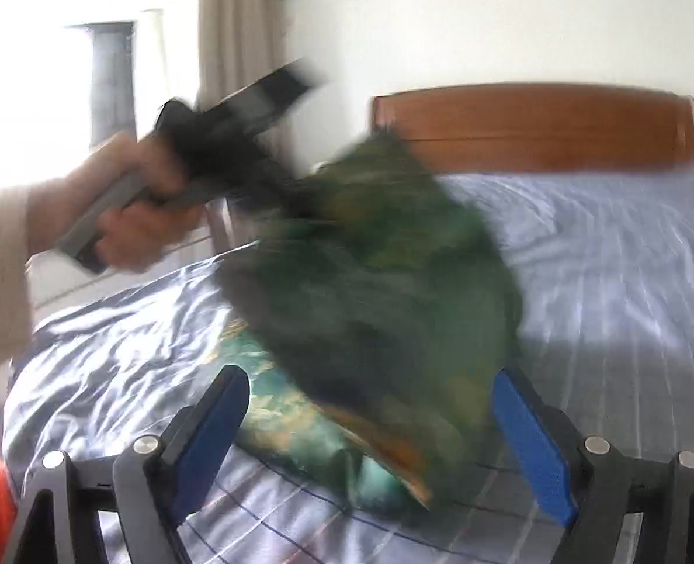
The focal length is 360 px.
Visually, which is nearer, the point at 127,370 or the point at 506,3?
the point at 127,370

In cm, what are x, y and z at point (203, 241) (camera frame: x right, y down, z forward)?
(-96.0, -26.6, 225.4)

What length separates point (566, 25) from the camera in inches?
46.60

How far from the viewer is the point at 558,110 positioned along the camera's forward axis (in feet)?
4.356

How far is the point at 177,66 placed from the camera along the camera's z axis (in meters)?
1.937

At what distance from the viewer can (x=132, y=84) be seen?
2061 mm

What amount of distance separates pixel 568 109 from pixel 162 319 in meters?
1.767

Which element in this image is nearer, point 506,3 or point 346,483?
point 346,483

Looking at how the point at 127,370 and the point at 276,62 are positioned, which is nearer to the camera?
the point at 127,370

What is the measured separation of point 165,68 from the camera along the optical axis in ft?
6.703

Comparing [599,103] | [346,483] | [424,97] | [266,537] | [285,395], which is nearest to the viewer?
[266,537]

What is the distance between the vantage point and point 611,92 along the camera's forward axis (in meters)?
1.149

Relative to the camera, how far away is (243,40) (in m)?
1.946

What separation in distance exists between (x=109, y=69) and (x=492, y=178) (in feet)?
8.854

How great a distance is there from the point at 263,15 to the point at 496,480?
2720 millimetres

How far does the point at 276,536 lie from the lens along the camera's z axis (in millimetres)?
198

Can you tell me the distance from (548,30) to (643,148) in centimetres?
75.7

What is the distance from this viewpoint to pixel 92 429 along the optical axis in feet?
1.016

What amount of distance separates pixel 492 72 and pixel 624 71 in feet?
2.342

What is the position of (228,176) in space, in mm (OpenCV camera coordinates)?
(-71, -63, 200)

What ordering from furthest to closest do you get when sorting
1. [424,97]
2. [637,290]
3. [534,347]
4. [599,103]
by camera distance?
[424,97] > [599,103] > [637,290] > [534,347]

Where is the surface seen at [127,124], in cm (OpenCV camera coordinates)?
(-167.3, -115.5, 214.0)

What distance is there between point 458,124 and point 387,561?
1841 mm
